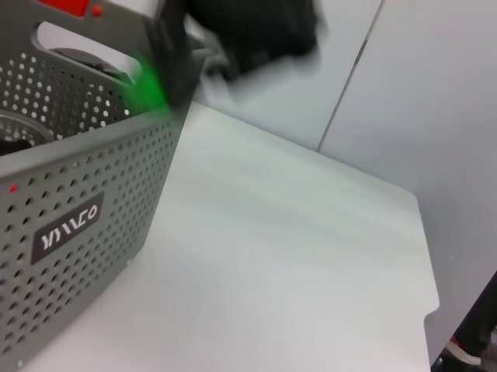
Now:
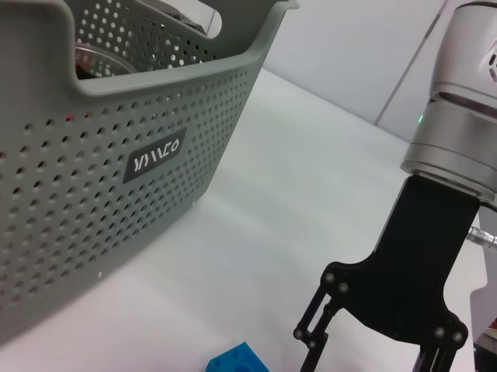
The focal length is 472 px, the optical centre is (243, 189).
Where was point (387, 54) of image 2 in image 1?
[320, 83]
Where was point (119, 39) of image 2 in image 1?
[37, 94]
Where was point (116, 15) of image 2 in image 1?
[32, 70]
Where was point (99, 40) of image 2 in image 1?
[16, 97]
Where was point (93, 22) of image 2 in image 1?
[8, 79]
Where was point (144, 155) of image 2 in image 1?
[54, 230]
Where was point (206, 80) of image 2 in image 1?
[120, 141]
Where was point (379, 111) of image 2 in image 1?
[320, 138]
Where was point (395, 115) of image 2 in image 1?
[335, 140]
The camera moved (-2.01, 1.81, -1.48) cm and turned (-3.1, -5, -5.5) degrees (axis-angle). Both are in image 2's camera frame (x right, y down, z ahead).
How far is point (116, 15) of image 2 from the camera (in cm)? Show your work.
In image 1: (32, 70)
Lens distortion: small
Corrected for the turn = (32, 70) rotated by (3.1, 5, 5.5) degrees = (90, 29)
Parallax in x = 90 - 116 = -26 px
Pixels from centre = 90 - 243 = -153 px
Depth = (focal length * move right - pixels from centre * move ahead) / parallax = (472 * (-2.01) - (-153) * (-1.48)) / (-26) = (-948.72 - 226.44) / (-26) = -1175.16 / (-26) = 45.2 cm
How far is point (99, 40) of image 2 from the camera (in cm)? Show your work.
In image 1: (16, 97)
Lens distortion: small
Corrected for the turn = (16, 97) rotated by (3.1, 5, 5.5) degrees = (73, 55)
Parallax in x = 73 - 99 = -26 px
Pixels from centre = 73 - 243 = -170 px
Depth = (focal length * move right - pixels from centre * move ahead) / parallax = (472 * (-2.01) - (-170) * (-1.48)) / (-26) = (-948.72 - 251.6) / (-26) = -1200.32 / (-26) = 46.2 cm
